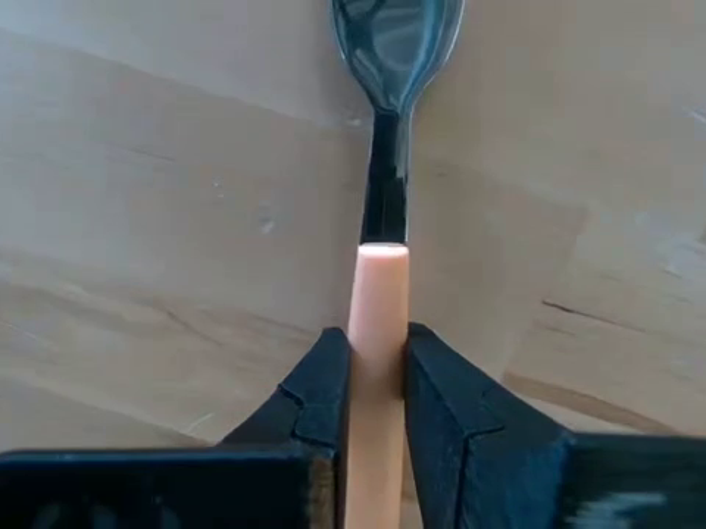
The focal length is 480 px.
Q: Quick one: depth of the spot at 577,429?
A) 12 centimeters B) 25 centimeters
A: A) 12 centimeters
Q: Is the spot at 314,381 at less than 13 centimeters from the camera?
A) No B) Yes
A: B) Yes
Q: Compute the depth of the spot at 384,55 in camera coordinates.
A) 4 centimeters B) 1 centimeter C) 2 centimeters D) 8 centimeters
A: D) 8 centimeters
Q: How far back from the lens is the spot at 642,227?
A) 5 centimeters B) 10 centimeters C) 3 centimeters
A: B) 10 centimeters
